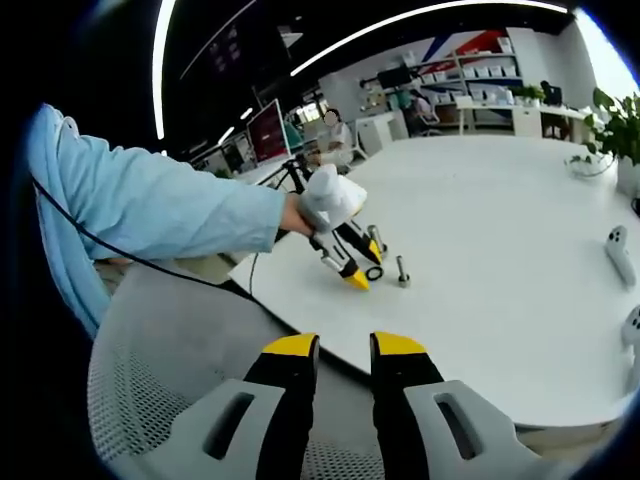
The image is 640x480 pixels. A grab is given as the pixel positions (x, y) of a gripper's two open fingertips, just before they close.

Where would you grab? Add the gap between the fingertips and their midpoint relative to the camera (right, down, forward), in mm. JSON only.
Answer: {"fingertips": [[386, 276], [419, 269]], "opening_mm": 54, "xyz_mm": [104, 51, 315]}

